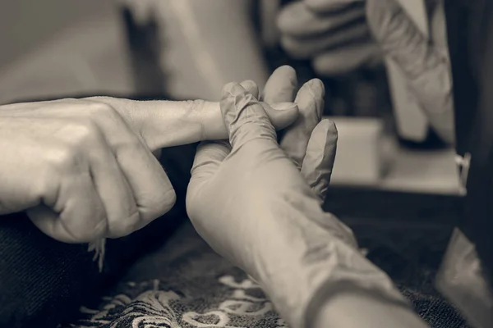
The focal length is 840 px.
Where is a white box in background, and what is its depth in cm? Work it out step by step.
Pixel: (360, 152)
Endpoints: (357, 184), (361, 118)
Size in pixels = √((361 − 357)² + (184 − 118)²) = 66 px
Physical size ≈ 6.5 cm
Depth = focal length × physical size ÷ size in pixels = 840 × 6.5 ÷ 66 = 82.7 cm
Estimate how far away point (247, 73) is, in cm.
81.1
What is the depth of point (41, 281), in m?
0.470
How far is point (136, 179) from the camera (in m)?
0.477
